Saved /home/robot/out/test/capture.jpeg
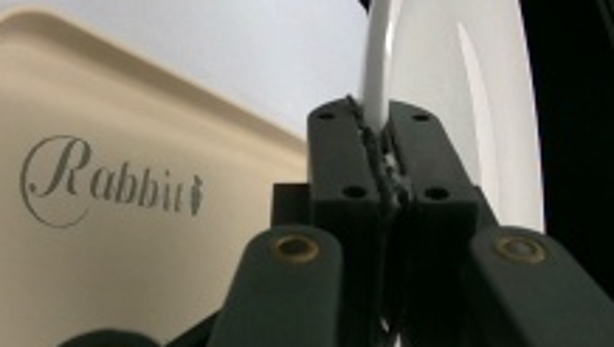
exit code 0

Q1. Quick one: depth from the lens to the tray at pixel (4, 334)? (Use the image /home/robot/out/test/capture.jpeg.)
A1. Roughly 6.8 inches.

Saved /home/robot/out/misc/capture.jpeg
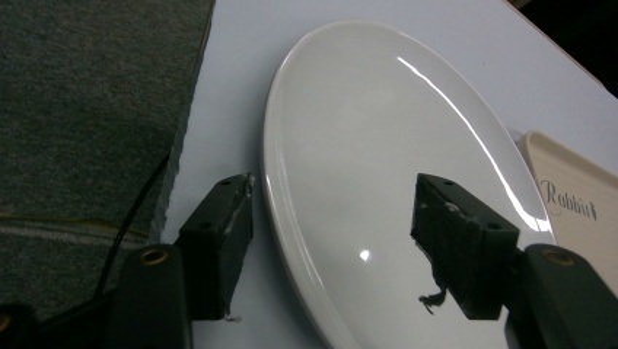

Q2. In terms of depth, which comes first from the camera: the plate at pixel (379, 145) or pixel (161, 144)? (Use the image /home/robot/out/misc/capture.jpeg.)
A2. The plate at pixel (379, 145).

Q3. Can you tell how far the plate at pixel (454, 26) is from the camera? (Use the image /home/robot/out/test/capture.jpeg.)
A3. Roughly 8.9 inches.

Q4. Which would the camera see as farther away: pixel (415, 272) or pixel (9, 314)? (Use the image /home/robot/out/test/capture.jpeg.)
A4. Pixel (9, 314).

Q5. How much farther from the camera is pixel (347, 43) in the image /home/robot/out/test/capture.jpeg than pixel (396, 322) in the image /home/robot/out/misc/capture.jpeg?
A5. 19.0 inches.

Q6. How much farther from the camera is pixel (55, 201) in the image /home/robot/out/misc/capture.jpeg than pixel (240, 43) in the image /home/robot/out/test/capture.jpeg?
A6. 5.9 inches.

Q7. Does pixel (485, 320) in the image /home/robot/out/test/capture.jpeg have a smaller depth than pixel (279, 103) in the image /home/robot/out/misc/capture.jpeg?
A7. Yes.

